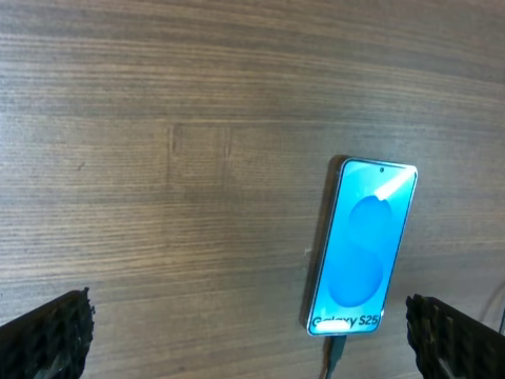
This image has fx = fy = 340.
lateral offset of the phone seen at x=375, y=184 from the gripper fingers? [inches] Number only. Count left as positive.
-3.6
Tell me the along-axis distance from the gripper's tips to the phone. [inches] Number only.
6.5
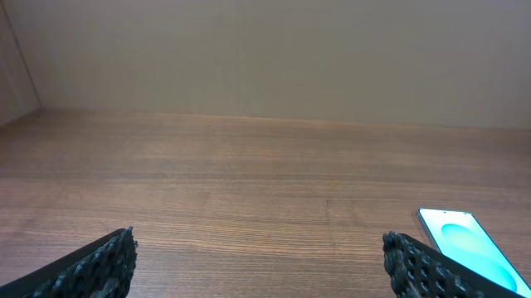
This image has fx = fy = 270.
lateral offset of the phone from the gripper fingers? [inches] Number only. Positive means left.
-9.2
Tell me the along-axis distance from the gripper's tips to the phone. [inches] Number only.
6.5
